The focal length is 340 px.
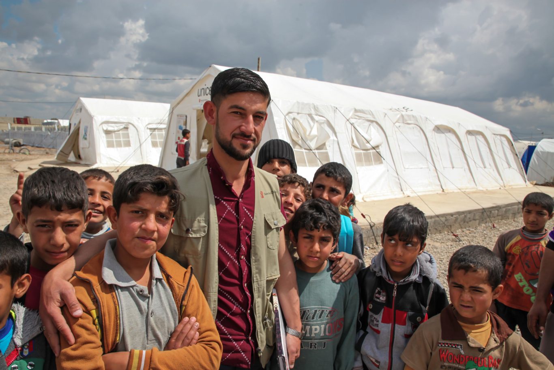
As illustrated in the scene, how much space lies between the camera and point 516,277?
8.96 ft

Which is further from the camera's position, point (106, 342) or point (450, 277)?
point (450, 277)

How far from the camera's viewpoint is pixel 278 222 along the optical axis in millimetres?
1691

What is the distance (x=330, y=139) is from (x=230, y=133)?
22.2ft

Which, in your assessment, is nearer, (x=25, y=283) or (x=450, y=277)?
(x=25, y=283)

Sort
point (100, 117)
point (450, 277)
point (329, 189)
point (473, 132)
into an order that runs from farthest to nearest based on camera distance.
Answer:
point (100, 117) > point (473, 132) > point (329, 189) > point (450, 277)

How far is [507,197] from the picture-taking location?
389 inches

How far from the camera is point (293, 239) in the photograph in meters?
2.02

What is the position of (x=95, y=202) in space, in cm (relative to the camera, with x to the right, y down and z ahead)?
(-111, 11, 206)

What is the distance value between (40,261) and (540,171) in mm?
20521

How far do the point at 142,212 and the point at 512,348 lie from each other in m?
1.93

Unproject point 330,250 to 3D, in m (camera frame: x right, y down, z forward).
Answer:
(0.30, 0.37, 1.90)

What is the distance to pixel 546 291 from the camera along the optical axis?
215 cm

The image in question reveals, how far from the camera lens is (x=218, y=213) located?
154 cm

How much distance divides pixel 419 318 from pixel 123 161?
664 inches

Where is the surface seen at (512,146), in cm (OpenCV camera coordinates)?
(903, -146, 1296)

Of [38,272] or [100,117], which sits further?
[100,117]

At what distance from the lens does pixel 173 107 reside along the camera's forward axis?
11266 millimetres

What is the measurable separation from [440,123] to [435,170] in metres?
1.62

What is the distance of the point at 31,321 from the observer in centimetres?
128

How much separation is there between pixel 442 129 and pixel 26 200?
445 inches

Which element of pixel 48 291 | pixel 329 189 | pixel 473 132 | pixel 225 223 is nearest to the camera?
pixel 48 291

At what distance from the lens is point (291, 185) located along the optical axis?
7.69ft
